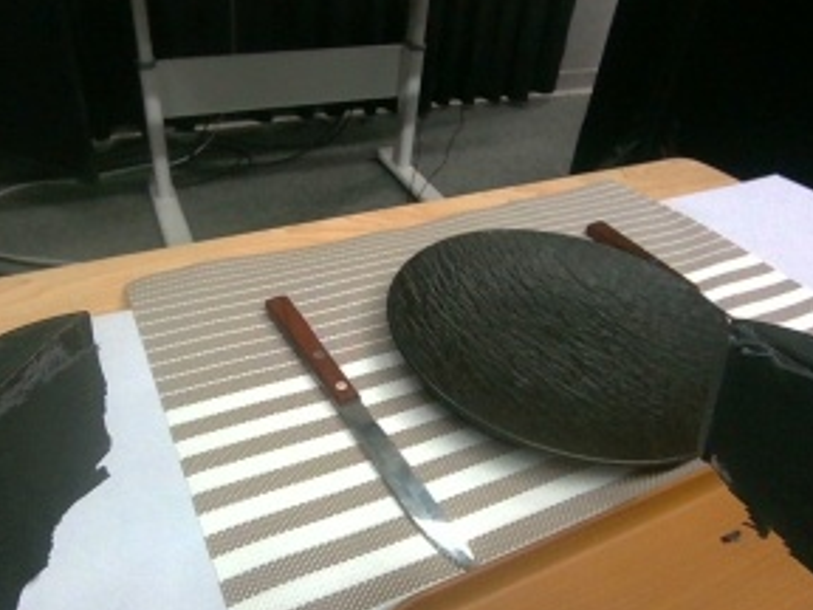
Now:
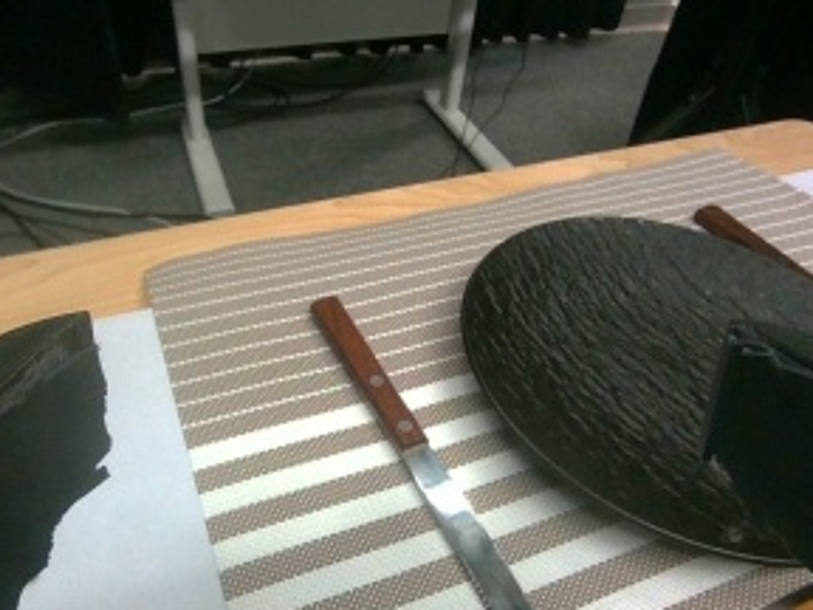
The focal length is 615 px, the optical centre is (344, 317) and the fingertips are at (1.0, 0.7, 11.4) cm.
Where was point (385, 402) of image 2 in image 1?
[326, 370]
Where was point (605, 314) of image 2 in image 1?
[506, 303]
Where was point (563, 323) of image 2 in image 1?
[471, 309]
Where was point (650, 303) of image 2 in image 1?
[543, 294]
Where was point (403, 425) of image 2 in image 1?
[340, 384]
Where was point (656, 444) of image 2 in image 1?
[541, 394]
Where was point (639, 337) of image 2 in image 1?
[533, 319]
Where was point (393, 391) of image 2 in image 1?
[333, 362]
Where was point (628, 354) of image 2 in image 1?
[523, 331]
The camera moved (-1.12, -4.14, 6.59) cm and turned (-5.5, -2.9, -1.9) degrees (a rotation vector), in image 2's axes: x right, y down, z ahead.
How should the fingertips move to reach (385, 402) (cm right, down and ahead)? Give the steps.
In image 1: (326, 370)
Lens distortion: small
Corrected for the turn = (326, 370) rotated by (5.5, 2.9, 1.9) degrees = (356, 311)
Disparity in y = 311 - 402 = -91 px
Pixels from centre = 311 - 317 = -6 px
Depth = (focal length × move down - pixels from centre × move ahead) / disparity = (615 × (-4.14) - (-6) × 6.59) / (-91) = (-2546.1 - (-39.54)) / (-91) = -2506.56 / (-91) = 27.5 cm
Right of the camera = (x - centre x) × depth / focal length = (385 - 344) × 27.5 / 615 = 1.8 cm
Down from the camera = (y - centre y) × depth / focal length = (402 - 317) × 27.5 / 615 = 3.8 cm
From the fingertips = (right, down, depth) - fingertips = (1.8, 3.8, 27.5) - (1.0, 0.7, 11.4) = (0.8, 3.1, 16.1) cm
Would closing now pinch that exact spot? no
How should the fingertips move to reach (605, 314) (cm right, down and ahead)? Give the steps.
In image 1: (506, 303)
Lens distortion: small
Corrected for the turn = (506, 303) rotated by (5.5, 2.9, 1.9) degrees = (542, 249)
Disparity in y = 249 - 314 = -65 px
Pixels from centre = 249 - 317 = -68 px
Depth = (focal length × move down - pixels from centre × move ahead) / disparity = (615 × (-4.14) - (-68) × 6.59) / (-65) = (-2546.1 - (-448.12)) / (-65) = -2097.98 / (-65) = 32.3 cm
Right of the camera = (x - centre x) × depth / focal length = (605 - 344) × 32.3 / 615 = 13.7 cm
Down from the camera = (y - centre y) × depth / focal length = (314 - 317) × 32.3 / 615 = -0.2 cm
From the fingertips = (right, down, depth) - fingertips = (13.7, -0.2, 32.3) - (1.0, 0.7, 11.4) = (12.7, -0.9, 20.9) cm
Would closing now pinch that exact spot? no
